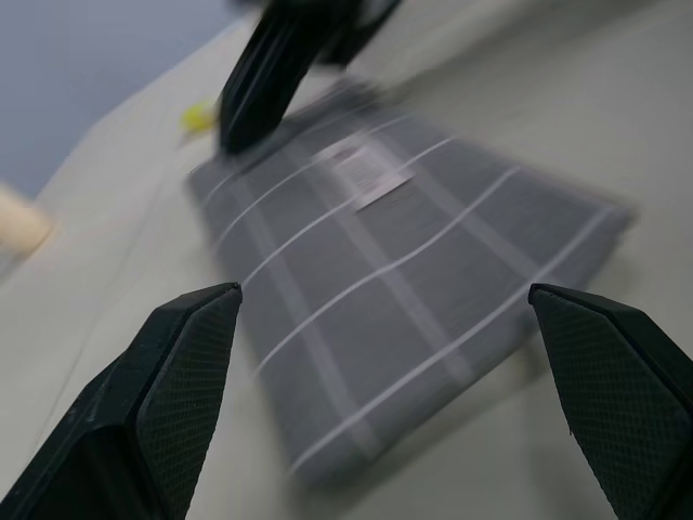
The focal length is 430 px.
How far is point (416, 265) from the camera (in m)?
0.15
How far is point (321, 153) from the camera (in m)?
0.22
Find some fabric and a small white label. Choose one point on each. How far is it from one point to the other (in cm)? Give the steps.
Fabric: at (383, 303), depth ≈ 14.1 cm
Small white label: at (366, 170), depth ≈ 19.4 cm
Offset across the image ≈ 5.5 cm
Depth offset = 19.4 - 14.1 = 5.3 cm
Total distance = √(offset across the image² + depth offset²) = √(5.5² + 5.3²) = 7.6 cm
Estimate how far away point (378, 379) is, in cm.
12.4
